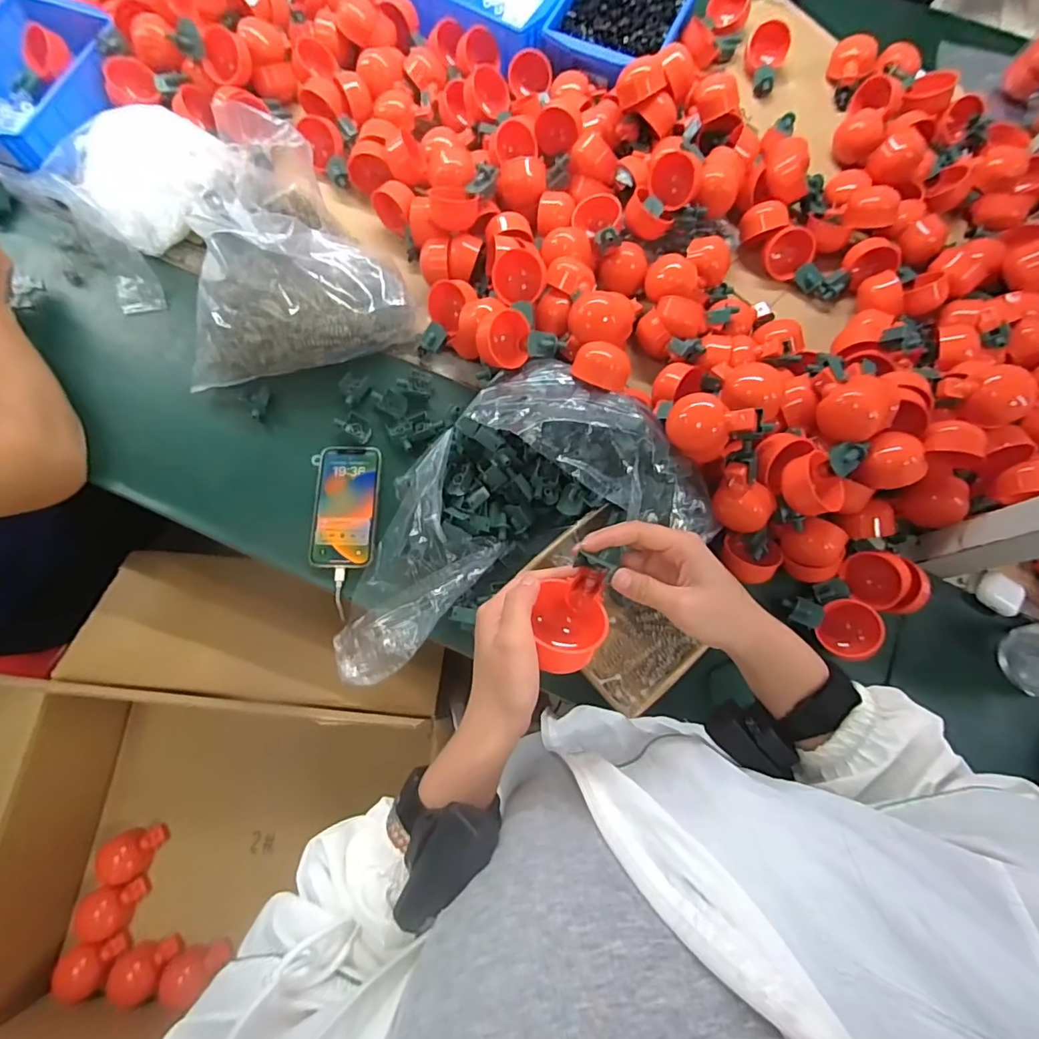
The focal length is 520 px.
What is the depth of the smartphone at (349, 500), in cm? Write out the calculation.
Opposite edges: (350, 447), (340, 567)
Real span parallel to the image plane ≈ 14.4 cm
Apparent span = √((350 − 340)² + (567 − 447)²) = 120 px
Depth = focal length × real span ÷ apparent span = 520 × 14.4 ÷ 120 = 62.4 cm
